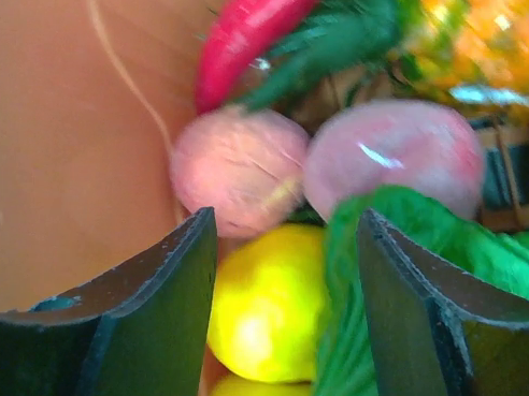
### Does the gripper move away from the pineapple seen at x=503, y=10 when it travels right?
nope

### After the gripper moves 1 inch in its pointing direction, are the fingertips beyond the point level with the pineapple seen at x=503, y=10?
nope

